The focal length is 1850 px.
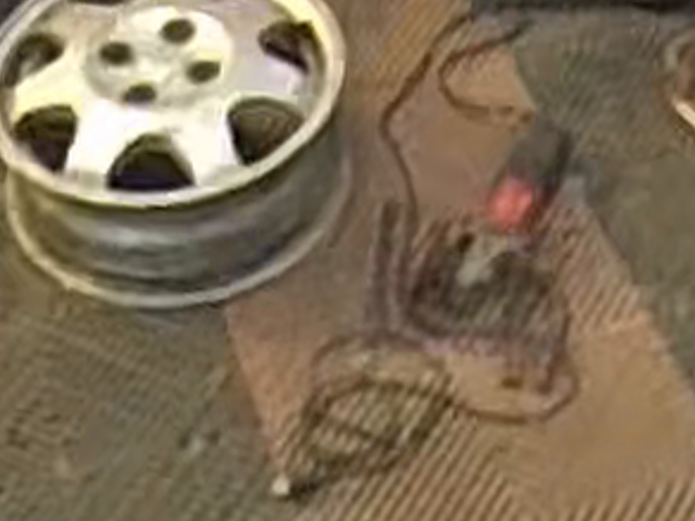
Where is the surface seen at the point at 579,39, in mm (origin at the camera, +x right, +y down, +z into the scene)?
(255, -244, 2074)

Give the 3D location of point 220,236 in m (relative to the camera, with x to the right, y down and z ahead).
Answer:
(-0.136, -0.025, 1.977)

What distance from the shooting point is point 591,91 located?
2040 millimetres

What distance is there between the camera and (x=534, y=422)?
1768mm

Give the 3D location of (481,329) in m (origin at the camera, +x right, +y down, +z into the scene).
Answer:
(0.131, 0.068, 1.833)

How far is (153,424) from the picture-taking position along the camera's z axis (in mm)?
1821

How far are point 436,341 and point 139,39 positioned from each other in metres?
0.442

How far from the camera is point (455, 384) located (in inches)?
70.67

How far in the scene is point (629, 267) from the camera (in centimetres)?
189.7

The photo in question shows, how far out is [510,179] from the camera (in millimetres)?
1960

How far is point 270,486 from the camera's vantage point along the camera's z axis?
5.704ft

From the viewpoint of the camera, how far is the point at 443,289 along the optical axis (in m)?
1.856

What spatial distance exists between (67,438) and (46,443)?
0.021 metres

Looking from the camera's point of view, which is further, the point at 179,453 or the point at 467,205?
the point at 467,205

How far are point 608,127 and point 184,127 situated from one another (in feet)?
1.601

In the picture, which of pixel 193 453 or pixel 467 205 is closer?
pixel 193 453

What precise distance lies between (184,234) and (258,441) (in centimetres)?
28.3

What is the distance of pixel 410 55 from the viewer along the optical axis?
81.22 inches

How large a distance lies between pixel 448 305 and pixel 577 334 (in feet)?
0.420

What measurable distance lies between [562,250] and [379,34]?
36.6 centimetres
